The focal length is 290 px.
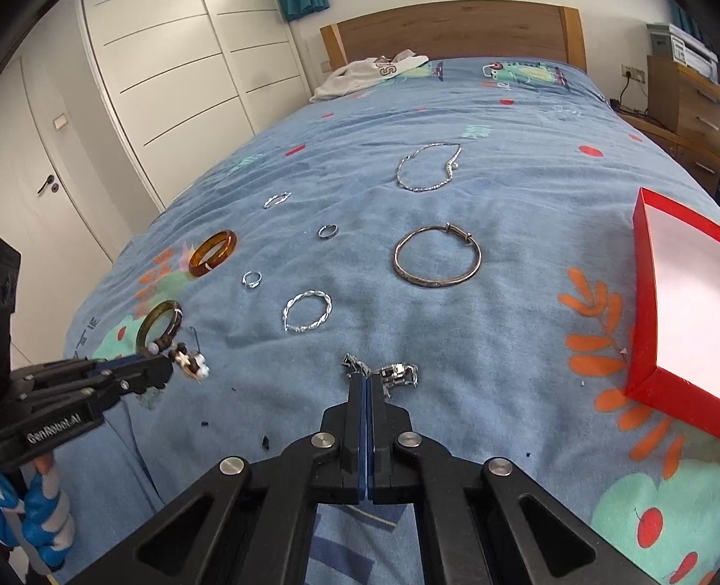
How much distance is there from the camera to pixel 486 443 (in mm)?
122

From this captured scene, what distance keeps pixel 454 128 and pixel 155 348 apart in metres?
0.53

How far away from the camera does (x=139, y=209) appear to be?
1057 mm

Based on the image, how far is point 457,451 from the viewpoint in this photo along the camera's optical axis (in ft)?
0.41

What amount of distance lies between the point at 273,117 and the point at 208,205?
4.643ft

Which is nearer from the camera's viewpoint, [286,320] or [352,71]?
[286,320]

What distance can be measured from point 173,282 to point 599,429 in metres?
0.45

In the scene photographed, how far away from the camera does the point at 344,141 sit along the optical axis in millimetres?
490

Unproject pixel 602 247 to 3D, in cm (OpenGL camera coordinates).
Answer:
(20.3, 4.1, -18.0)

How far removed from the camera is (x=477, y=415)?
13.3 cm

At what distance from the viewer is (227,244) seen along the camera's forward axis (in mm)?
327

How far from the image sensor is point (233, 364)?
206mm

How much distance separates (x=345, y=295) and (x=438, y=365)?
92 millimetres

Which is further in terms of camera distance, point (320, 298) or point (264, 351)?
point (320, 298)

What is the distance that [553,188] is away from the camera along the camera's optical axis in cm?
24.9

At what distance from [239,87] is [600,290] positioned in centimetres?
175.4

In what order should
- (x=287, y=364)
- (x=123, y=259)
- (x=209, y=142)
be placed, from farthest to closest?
(x=209, y=142) → (x=123, y=259) → (x=287, y=364)

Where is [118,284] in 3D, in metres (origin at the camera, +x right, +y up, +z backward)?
(-0.479, 0.023, -0.429)

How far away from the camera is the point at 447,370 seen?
0.507 ft

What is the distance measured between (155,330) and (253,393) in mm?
194

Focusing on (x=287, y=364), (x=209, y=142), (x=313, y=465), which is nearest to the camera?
(x=313, y=465)

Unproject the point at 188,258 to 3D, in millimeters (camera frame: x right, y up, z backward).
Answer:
(-243, 51, -360)

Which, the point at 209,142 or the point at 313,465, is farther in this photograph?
the point at 209,142
